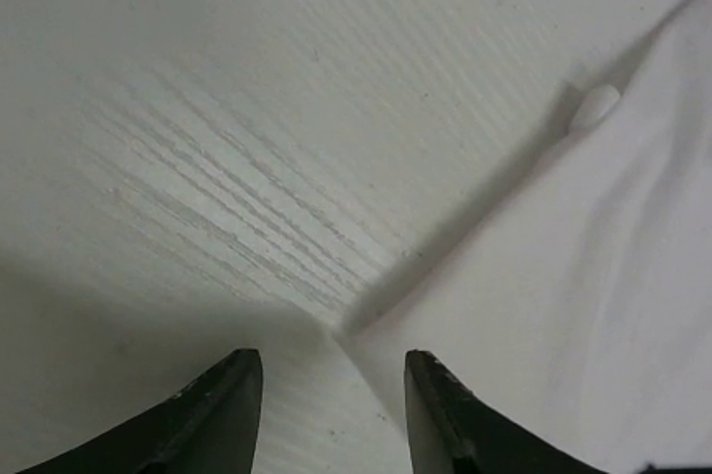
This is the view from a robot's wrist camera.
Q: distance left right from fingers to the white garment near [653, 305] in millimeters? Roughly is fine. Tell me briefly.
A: 119 millimetres to the right, approximately.
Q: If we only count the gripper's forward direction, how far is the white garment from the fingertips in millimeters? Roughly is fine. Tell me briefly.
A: 66 millimetres ahead.
